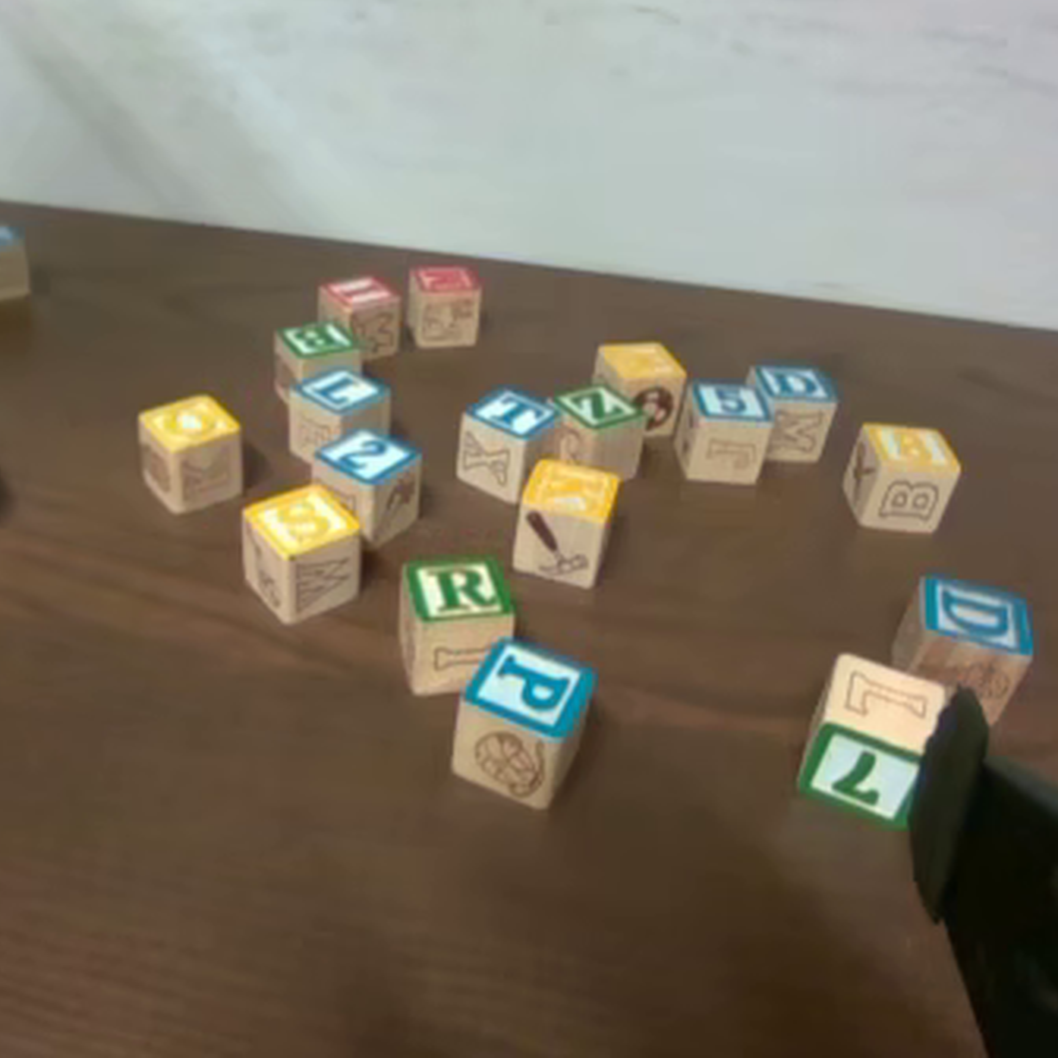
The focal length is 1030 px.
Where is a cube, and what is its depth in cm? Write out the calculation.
Position in the image: (524, 697)
Opposite edges: (495, 790), (545, 654)
Span in the image = √((545 - 495)² + (790 - 654)²) = 145 px
Real span ≈ 4.0 cm
Distance = focal length · real span / span in the image = 1030 · 4.0 / 145 = 28.4 cm
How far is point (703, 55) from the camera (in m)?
0.53
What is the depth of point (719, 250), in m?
0.58
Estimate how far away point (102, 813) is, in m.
0.28
